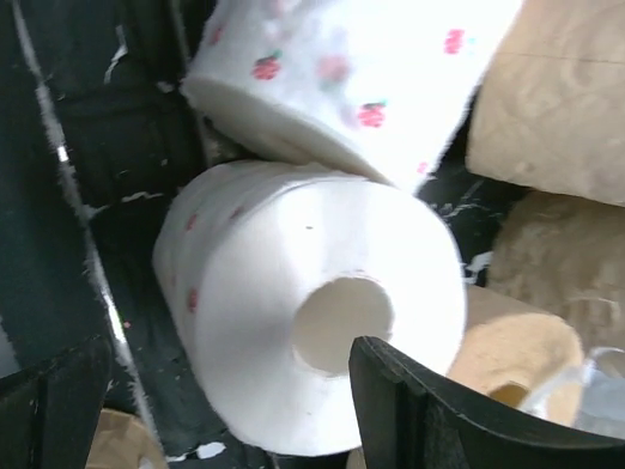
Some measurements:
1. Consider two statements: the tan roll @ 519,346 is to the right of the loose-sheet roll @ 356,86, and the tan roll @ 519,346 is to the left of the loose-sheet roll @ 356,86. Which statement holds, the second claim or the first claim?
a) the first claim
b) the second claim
a
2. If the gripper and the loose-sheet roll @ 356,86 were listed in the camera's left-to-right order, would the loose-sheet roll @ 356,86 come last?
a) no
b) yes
b
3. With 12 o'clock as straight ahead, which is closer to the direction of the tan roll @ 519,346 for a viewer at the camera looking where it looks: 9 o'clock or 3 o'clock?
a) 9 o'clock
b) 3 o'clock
b
